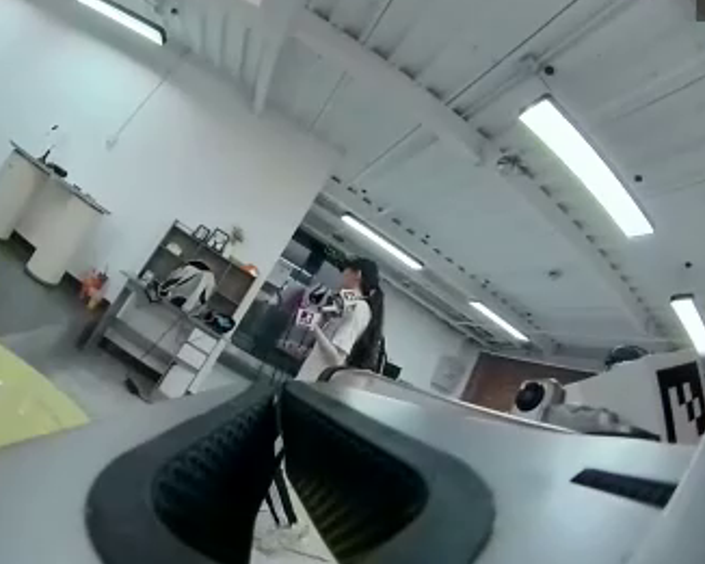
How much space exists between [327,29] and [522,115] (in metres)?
1.30

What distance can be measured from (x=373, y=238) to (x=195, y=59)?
2734 mm

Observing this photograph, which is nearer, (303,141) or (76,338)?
(76,338)

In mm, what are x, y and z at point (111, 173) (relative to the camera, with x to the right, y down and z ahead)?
(-2049, -890, 2182)

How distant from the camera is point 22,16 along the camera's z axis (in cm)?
155.0

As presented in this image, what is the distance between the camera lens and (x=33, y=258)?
1645 mm

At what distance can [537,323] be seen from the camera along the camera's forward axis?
15.517ft

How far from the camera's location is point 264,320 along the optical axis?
4504mm

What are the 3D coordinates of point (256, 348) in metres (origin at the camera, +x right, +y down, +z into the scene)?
(-1.315, 0.976, 4.467)

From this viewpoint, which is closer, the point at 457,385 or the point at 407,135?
the point at 407,135

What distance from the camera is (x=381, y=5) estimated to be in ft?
4.91

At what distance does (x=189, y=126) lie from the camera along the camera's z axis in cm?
245.9

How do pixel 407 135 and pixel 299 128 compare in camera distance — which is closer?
pixel 407 135

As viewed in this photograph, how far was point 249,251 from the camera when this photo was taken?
2.72 metres

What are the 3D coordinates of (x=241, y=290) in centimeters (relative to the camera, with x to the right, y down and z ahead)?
(-91.8, 9.0, 262.0)

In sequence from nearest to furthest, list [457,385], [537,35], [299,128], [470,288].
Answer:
[537,35], [299,128], [470,288], [457,385]

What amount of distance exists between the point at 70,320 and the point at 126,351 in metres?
0.63

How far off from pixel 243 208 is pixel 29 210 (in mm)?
1929

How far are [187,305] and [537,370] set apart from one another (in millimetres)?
4913

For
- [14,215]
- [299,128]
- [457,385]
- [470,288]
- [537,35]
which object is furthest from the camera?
[457,385]

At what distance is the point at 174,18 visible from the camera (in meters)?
2.02

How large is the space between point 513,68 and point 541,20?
1.110 feet

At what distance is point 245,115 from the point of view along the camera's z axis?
267.4 cm
